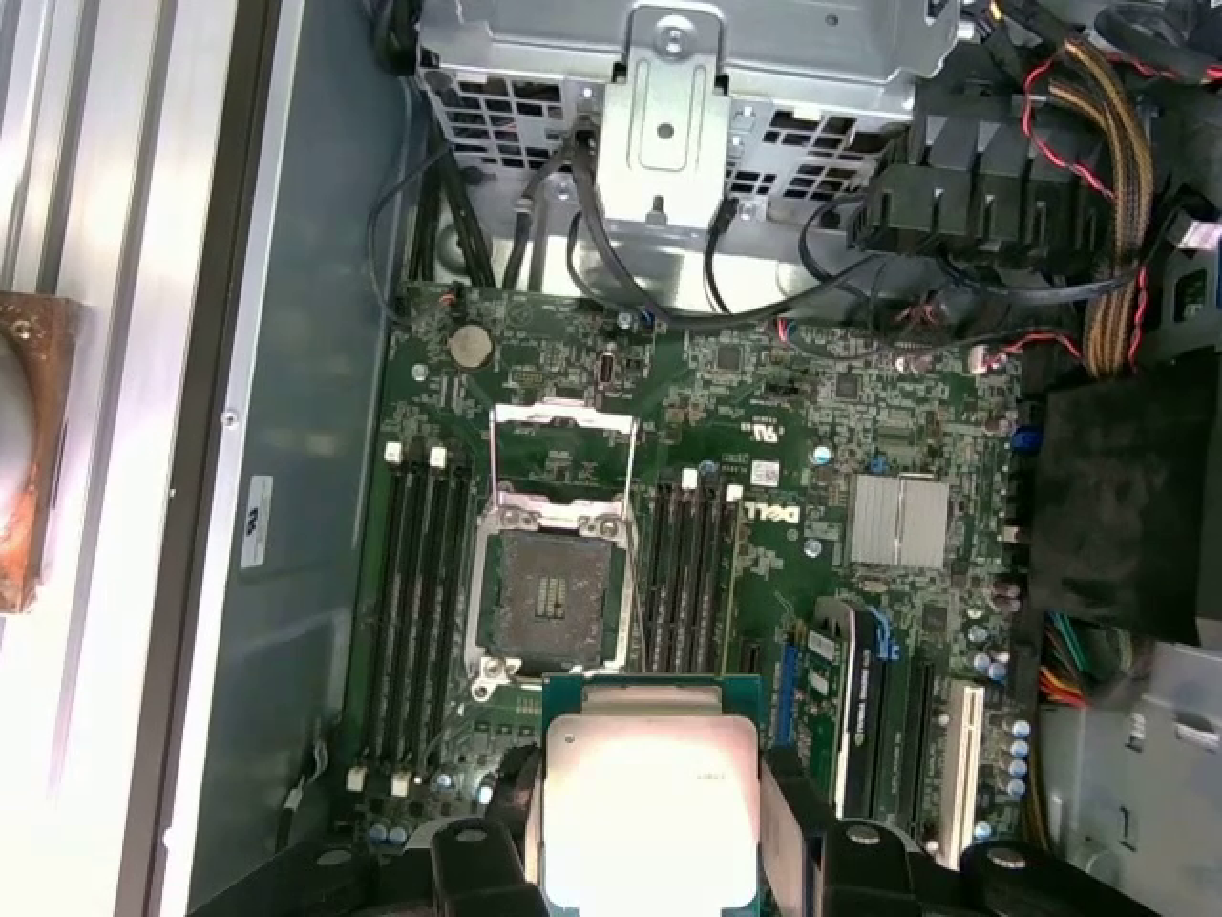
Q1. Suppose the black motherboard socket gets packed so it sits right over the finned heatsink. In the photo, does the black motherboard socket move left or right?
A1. Right

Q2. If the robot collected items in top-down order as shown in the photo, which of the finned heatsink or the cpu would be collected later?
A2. The cpu

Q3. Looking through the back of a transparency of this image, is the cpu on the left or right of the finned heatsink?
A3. Right

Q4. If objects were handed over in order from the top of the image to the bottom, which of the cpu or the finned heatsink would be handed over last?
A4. The cpu

